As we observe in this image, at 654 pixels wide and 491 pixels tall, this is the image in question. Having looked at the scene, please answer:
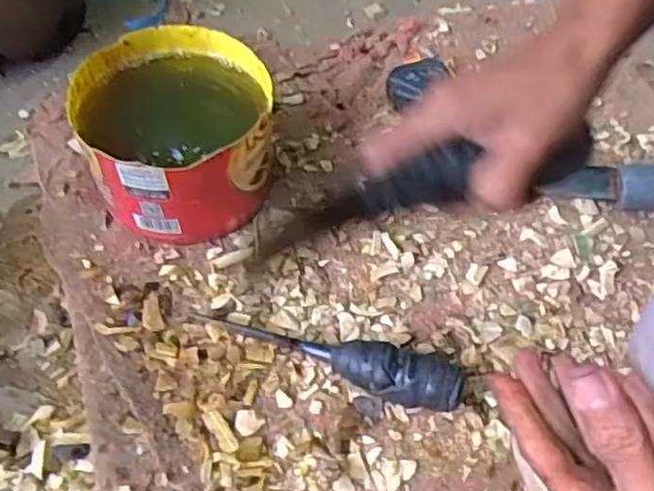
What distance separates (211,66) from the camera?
1.868 feet

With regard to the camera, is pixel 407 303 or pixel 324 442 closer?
pixel 324 442

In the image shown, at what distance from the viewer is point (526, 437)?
0.316m

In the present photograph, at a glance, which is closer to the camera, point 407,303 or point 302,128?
point 407,303

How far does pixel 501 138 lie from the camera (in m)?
0.327

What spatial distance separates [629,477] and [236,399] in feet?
0.951

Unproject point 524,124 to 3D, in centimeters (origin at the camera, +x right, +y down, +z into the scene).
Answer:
(9.3, -5.7, 32.1)

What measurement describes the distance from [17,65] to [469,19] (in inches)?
18.15

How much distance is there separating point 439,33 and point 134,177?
0.371 metres

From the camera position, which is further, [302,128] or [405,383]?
[302,128]

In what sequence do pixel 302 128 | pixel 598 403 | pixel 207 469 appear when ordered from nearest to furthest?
1. pixel 598 403
2. pixel 207 469
3. pixel 302 128

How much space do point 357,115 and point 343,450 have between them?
0.317 meters

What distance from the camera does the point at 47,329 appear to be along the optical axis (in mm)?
501

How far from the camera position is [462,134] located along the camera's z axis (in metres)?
0.334

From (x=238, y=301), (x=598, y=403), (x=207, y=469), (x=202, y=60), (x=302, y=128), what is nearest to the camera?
(x=598, y=403)

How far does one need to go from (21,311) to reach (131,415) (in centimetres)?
13.1

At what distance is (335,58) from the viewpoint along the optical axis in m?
0.687

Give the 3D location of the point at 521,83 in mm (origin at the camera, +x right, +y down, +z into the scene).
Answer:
(92, -76, 322)

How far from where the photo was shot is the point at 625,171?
1.857 feet

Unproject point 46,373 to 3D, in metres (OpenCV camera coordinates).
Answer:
(-0.201, 0.092, 0.486)

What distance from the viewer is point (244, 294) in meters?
0.519

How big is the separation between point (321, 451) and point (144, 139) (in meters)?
0.267

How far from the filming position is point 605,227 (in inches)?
22.41
